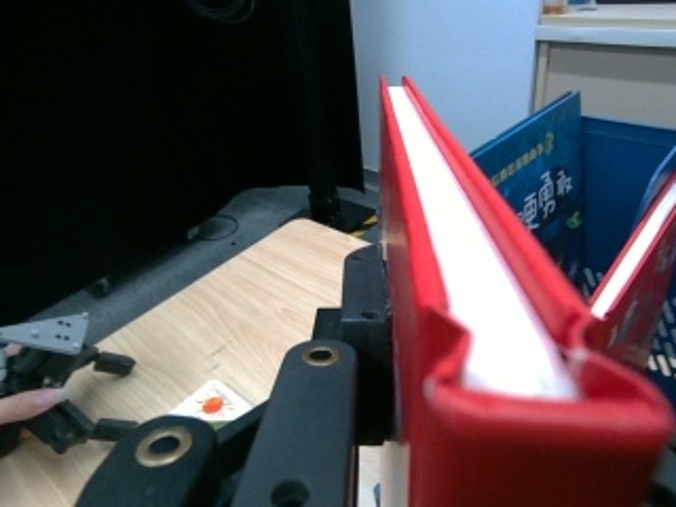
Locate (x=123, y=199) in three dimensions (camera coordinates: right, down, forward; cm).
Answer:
(-71.7, -18.1, 158.6)

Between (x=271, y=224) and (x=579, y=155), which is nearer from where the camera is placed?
(x=579, y=155)

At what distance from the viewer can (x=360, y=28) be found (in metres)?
1.73

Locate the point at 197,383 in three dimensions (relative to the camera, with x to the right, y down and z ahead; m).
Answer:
(-0.161, 0.150, 0.538)

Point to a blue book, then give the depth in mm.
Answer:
(539, 180), 311 mm

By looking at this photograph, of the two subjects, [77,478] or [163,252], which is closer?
[77,478]

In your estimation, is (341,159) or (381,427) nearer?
(381,427)

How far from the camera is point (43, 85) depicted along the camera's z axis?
1282 millimetres

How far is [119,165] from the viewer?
1532mm

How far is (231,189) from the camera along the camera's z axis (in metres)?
1.93

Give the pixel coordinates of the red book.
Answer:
(472, 317)

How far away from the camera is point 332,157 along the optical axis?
1.77m

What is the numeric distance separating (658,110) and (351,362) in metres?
1.49

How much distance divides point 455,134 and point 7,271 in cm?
151.3

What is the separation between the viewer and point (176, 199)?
5.750ft

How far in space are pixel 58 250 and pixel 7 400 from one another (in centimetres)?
120.7

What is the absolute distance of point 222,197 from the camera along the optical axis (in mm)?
1922

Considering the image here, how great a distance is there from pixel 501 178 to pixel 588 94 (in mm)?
1293

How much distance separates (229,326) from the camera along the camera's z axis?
60.9cm
